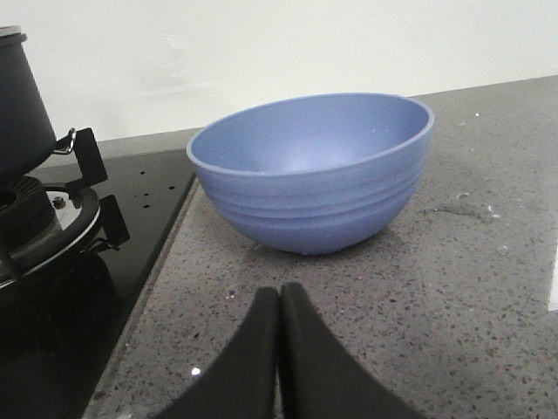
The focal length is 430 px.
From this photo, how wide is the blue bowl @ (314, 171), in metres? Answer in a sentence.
The breadth of the blue bowl @ (314, 171) is about 0.121 metres.
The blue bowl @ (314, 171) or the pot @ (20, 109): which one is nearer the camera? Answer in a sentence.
Of the blue bowl @ (314, 171) and the pot @ (20, 109), the camera is closer to the blue bowl.
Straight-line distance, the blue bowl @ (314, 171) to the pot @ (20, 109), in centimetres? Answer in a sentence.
As the crow flies, the blue bowl @ (314, 171) to the pot @ (20, 109) is 20.6 centimetres.
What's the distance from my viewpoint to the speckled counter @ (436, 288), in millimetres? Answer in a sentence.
The estimated depth of the speckled counter @ (436, 288) from the camera is 225 millimetres.
